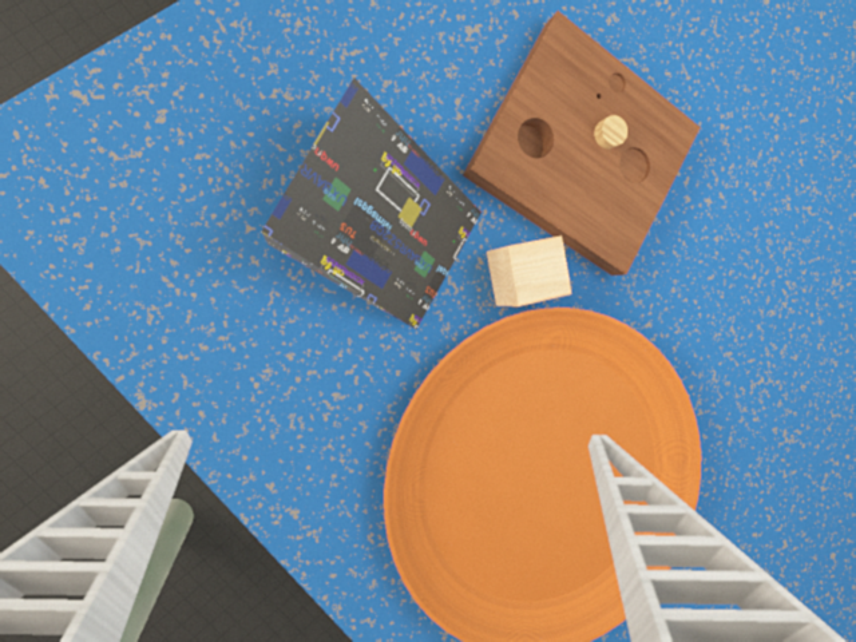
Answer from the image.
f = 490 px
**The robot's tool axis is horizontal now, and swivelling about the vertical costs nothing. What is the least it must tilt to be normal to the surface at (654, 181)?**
89°

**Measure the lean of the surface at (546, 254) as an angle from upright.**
90°

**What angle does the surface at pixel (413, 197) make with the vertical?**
61°

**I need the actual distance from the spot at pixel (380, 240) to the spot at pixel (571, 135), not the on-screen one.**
6 in

